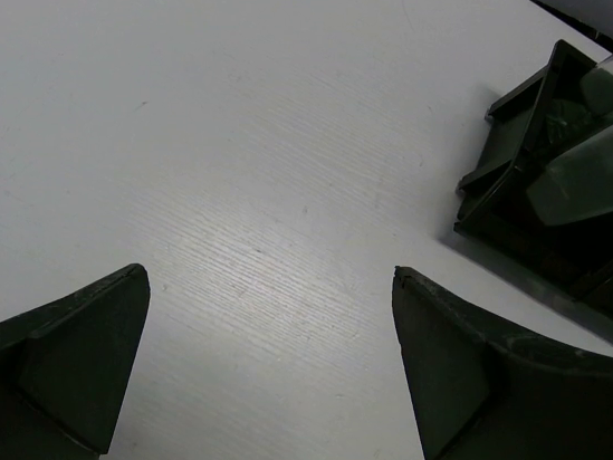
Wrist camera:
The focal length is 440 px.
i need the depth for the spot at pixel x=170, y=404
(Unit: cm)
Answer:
29.5 cm
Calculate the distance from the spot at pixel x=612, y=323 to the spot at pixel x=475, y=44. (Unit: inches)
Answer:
11.8 in
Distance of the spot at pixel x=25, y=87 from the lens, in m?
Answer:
0.320 m
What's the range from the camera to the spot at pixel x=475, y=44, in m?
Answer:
0.457 m
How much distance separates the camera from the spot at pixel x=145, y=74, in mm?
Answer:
350 mm
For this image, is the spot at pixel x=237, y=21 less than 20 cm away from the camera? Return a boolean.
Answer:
false
